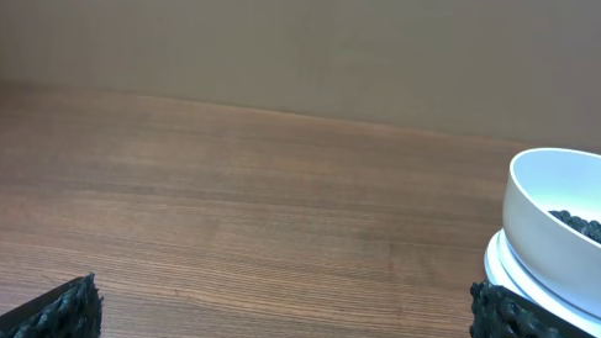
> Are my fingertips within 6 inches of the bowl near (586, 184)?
no
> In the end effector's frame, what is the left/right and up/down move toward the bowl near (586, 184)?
right: 10.3 inches, down: 4.1 inches
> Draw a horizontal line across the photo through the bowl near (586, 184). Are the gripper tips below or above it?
below
